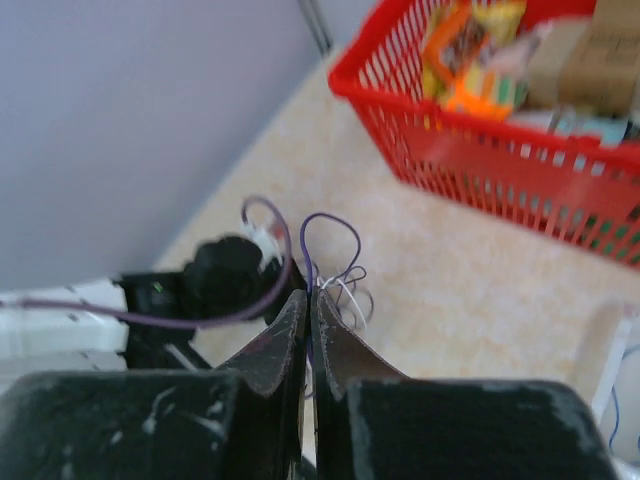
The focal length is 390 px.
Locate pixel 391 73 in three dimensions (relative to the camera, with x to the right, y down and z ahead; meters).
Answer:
(0.102, -0.242, 0.557)

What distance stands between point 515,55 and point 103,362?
0.679 metres

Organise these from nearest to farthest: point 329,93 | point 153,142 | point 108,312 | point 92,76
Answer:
point 108,312 → point 92,76 → point 153,142 → point 329,93

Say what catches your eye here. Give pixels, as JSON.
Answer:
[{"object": "purple cable", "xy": [304, 232]}]

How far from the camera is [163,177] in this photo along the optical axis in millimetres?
781

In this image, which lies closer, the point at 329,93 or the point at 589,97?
the point at 589,97

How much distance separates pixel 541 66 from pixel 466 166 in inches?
6.17

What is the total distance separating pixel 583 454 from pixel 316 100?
87.5 cm

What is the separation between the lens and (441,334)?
0.527 m

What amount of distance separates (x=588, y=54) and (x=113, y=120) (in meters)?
0.705

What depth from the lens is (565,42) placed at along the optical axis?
48.5 centimetres

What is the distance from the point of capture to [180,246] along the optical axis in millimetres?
789

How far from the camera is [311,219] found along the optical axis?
698 mm

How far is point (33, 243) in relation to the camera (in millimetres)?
653

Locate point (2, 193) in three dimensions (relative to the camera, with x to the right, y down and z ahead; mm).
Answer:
(-485, -76, 592)

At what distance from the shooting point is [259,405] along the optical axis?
0.039 m

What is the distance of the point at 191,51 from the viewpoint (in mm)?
719
